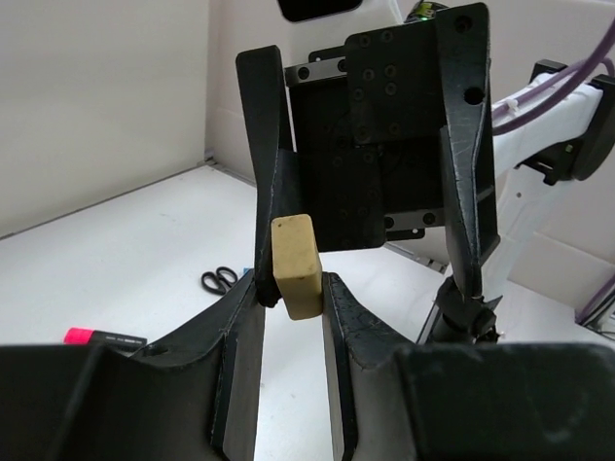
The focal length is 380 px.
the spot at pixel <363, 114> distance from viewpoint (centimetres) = 17.8
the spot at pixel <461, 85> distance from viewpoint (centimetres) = 14.6
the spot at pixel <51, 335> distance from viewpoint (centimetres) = 52.6
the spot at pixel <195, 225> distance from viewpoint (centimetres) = 81.9
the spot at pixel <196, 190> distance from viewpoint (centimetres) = 94.6
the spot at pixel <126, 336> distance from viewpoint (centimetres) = 53.3
